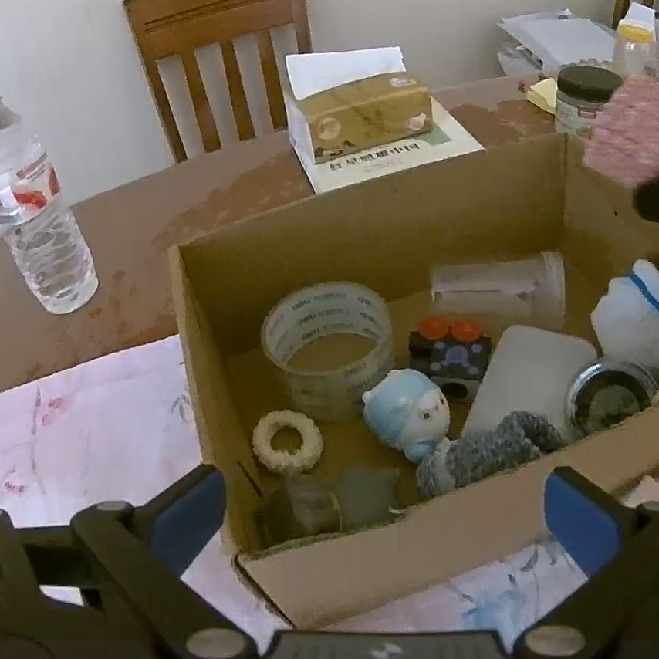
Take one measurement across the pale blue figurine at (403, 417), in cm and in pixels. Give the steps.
Actual size ~ 4.5 cm
Opposite edges: (378, 439), (440, 388)
Apparent size = sqrt((440 - 378)**2 + (439 - 388)**2) = 80 px
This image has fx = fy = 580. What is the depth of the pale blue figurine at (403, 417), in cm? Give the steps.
Depth = focal length * actual size / apparent size = 580 * 4.5 / 80 = 32.6 cm
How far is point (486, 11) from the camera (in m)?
1.27
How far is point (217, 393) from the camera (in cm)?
30.4
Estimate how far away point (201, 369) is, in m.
0.28
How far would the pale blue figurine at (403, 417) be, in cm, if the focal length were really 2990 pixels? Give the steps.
Depth = focal length * actual size / apparent size = 2990 * 4.5 / 80 = 168.2 cm
